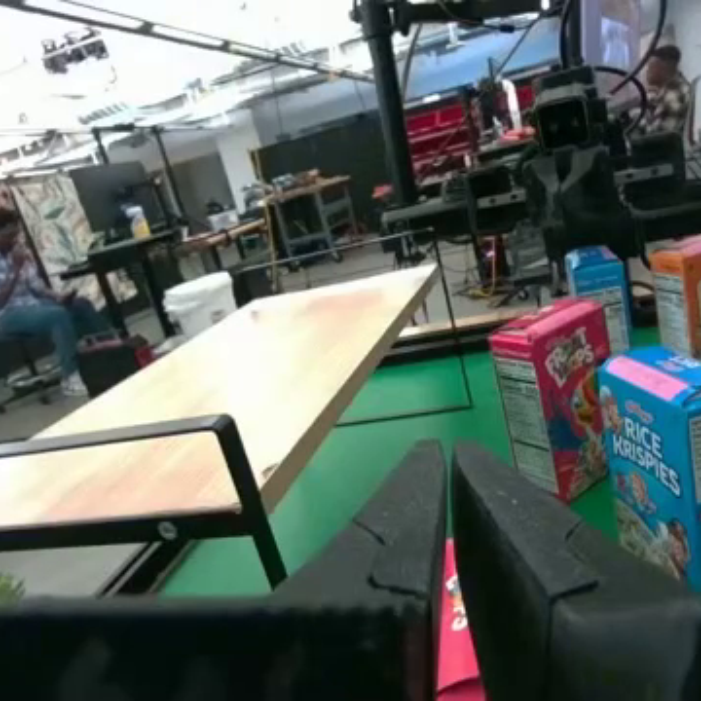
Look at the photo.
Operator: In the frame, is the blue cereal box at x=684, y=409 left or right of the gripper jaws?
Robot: Right
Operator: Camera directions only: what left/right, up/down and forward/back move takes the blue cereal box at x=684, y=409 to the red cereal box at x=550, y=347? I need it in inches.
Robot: 1.0 in left / 1.1 in up / 5.2 in forward
